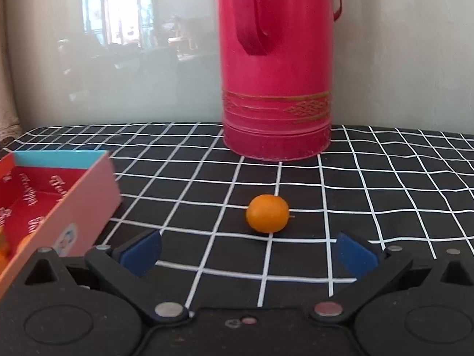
To push the box at (73, 194) off the nearer of the photo's left and right edges, which side of it do I poke, right or left?
A) right
B) left
A) right
Moving sideways at a steady speed, the box at (73, 194) would exit the picture slowest by heading which way, right or left?
A) left
B) right
B) right
If the picture were mirrored top-to-bottom, would the small orange at (267, 212) then sit nearer the bottom edge than the tall red thermos jug at (277, 15)?
A) no
B) yes
A) no
